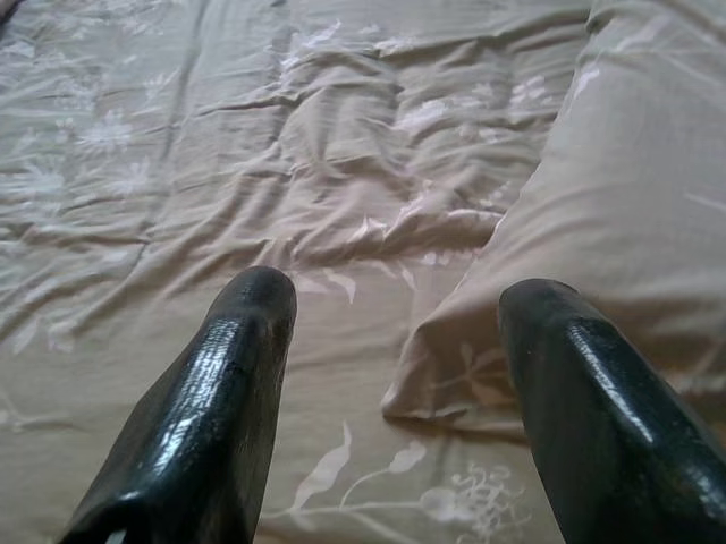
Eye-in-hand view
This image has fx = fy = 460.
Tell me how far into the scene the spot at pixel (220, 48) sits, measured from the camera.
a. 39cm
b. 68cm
b. 68cm
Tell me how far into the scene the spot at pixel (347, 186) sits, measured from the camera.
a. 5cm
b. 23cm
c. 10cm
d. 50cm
d. 50cm
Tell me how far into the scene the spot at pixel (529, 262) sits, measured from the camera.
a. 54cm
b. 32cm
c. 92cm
b. 32cm
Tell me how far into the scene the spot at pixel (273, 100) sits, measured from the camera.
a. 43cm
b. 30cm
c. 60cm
c. 60cm
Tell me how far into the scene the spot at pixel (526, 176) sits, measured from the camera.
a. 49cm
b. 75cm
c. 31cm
a. 49cm
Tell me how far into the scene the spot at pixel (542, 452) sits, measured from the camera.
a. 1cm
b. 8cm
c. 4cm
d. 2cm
b. 8cm
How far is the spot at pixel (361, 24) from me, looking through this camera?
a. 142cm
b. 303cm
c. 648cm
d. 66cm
d. 66cm
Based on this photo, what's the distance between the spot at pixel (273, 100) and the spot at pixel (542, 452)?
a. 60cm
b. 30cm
a. 60cm
